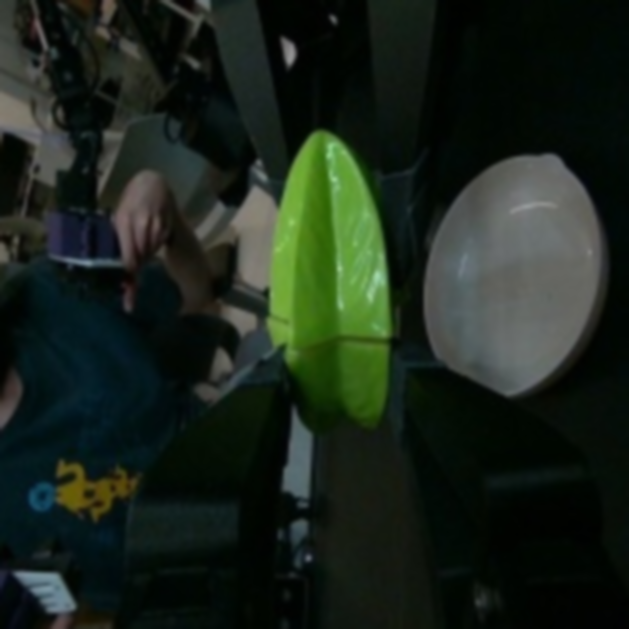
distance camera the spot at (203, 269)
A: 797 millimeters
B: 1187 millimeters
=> A
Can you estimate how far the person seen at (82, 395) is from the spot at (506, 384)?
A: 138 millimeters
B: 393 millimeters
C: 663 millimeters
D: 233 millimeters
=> C
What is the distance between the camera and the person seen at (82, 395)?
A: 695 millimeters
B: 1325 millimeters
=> A
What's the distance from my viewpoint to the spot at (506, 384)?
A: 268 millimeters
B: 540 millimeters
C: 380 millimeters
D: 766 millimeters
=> A
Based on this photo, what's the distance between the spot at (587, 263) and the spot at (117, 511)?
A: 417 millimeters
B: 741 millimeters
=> B
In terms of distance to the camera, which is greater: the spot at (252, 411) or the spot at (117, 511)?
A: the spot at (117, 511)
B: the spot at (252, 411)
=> A
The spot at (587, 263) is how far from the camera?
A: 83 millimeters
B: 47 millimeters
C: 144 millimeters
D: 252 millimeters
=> D
